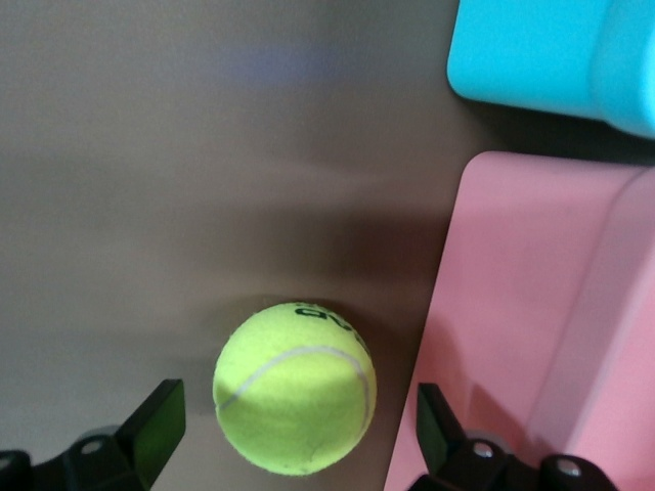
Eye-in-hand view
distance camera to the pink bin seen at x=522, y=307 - 0.123 metres
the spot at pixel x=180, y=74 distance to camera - 0.143 metres
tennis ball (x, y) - x=295, y=387
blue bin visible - yes
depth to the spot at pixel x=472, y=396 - 0.146 metres
